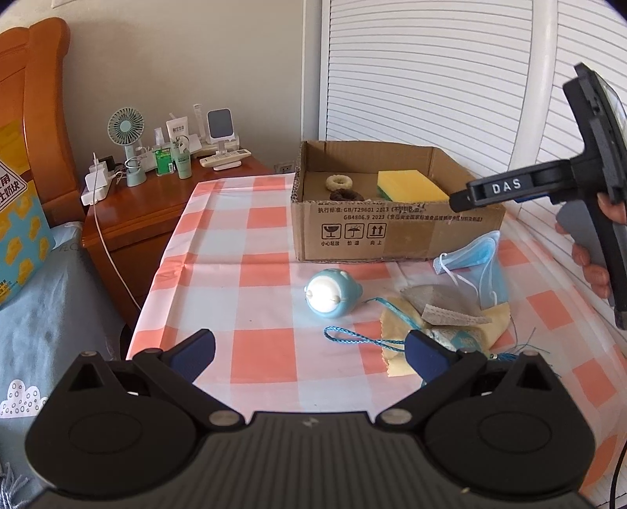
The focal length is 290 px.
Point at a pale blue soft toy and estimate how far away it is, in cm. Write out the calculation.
Position in the image: (332, 294)
Edges: (314, 312), (349, 275)
Size in pixels = √((349 − 314)² + (312 − 275)²) = 51 px
Actual size ≈ 4.5 cm
Distance from the camera = focal length × actual size ÷ size in pixels = 290 × 4.5 ÷ 51 = 25.6 cm
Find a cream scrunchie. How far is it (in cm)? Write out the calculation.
Position in the image: (336, 179)
Edges: (325, 184), (352, 181)
Size in pixels = √((352 − 325)² + (184 − 181)²) = 27 px
Actual size ≈ 4.3 cm
Distance from the camera = focal length × actual size ÷ size in pixels = 290 × 4.3 ÷ 27 = 46.2 cm
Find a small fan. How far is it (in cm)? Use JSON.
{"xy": [125, 128], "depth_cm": 57.5}
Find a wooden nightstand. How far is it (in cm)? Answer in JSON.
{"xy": [138, 219], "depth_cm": 52.8}
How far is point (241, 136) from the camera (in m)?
0.944
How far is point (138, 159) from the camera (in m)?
0.641
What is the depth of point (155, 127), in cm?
76.2
